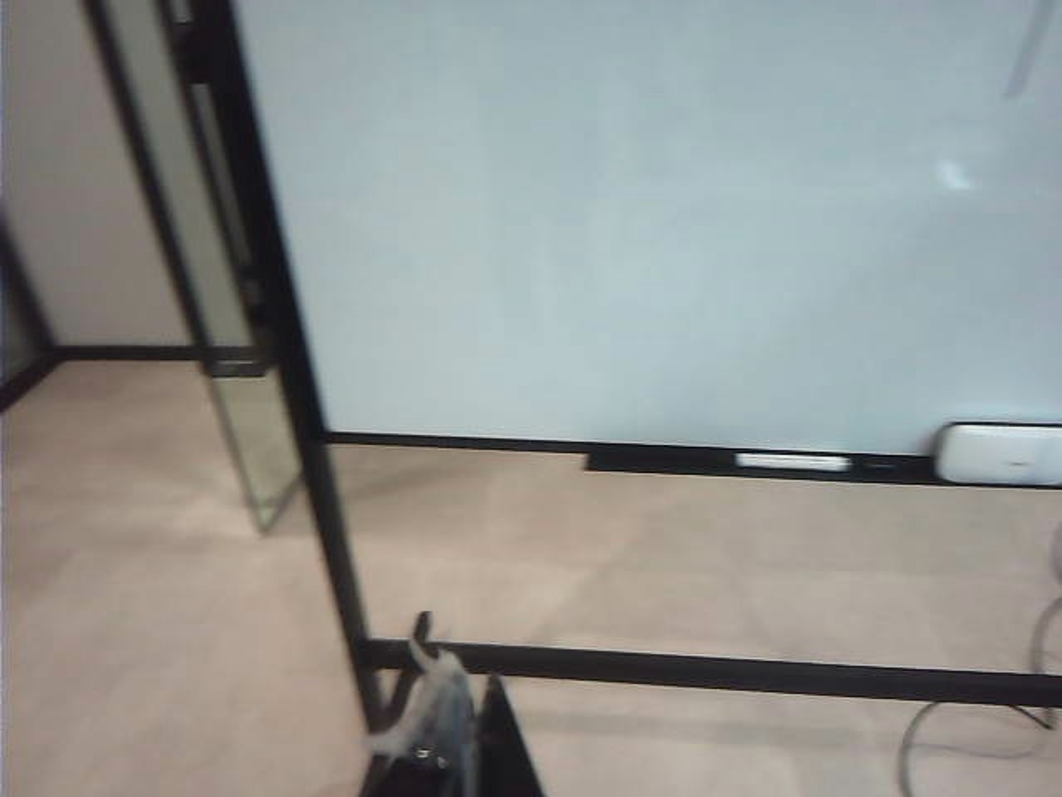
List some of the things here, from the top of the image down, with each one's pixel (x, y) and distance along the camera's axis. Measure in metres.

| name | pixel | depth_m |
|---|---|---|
| glass door | [150, 65] | 1.208 |
| whiteboard with black frame | [833, 226] | 0.668 |
| glass door | [27, 354] | 2.414 |
| white whiteboard eraser | [988, 454] | 0.746 |
| white whiteboard eraser | [744, 459] | 0.801 |

